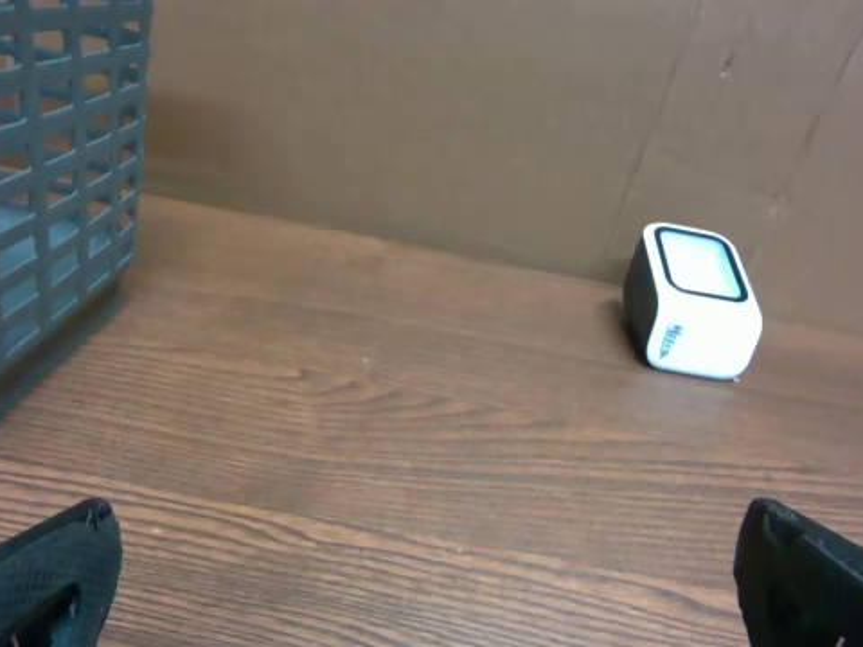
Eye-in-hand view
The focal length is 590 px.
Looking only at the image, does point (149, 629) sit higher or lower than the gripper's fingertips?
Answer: lower
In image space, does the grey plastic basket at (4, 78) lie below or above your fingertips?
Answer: above
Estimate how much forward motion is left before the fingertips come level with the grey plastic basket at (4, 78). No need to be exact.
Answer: 190 mm
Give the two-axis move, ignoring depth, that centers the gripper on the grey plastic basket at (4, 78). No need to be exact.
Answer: left: 172 mm / up: 59 mm
